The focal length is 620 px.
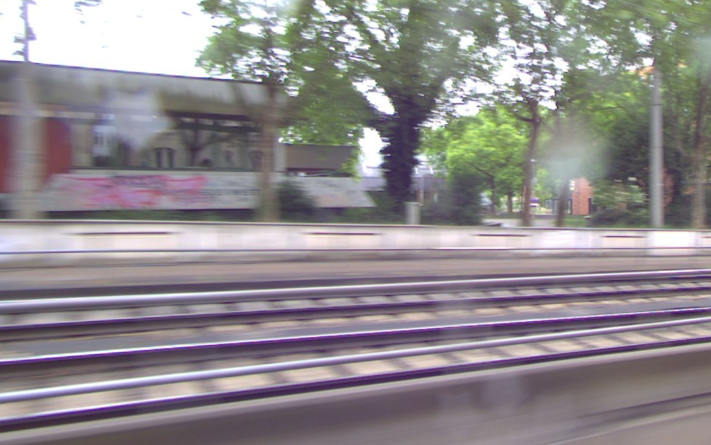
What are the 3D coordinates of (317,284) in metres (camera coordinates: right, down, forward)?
(-0.62, 1.03, 10.91)

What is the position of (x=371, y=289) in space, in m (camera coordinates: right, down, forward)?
(0.31, 1.16, 11.24)

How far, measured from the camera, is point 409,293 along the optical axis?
1091cm

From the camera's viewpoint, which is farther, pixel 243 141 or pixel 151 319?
pixel 243 141

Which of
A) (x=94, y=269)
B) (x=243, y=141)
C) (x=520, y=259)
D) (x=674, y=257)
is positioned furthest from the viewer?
(x=243, y=141)

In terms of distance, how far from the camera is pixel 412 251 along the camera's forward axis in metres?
12.1

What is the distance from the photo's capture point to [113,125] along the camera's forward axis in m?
24.6

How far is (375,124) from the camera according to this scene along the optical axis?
3315 cm

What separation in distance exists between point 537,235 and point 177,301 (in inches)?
373

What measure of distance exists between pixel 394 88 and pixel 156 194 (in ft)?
40.7

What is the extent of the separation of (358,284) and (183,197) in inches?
552

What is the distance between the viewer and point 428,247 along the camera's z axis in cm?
1236

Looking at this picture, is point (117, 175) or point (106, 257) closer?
point (106, 257)

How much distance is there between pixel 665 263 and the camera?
1474 cm

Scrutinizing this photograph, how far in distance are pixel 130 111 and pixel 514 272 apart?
19.7 meters

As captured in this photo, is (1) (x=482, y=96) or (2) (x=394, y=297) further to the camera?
(1) (x=482, y=96)

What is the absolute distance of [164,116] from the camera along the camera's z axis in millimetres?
28868

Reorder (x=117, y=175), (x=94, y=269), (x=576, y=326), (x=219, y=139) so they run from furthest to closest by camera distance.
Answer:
(x=219, y=139)
(x=117, y=175)
(x=94, y=269)
(x=576, y=326)

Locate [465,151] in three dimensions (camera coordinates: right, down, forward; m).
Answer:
(9.69, -6.02, 53.77)

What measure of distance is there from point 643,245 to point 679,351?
27.2 ft

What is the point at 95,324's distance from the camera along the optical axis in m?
8.85

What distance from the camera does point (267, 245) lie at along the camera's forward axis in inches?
515

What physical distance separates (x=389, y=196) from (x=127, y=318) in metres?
24.6
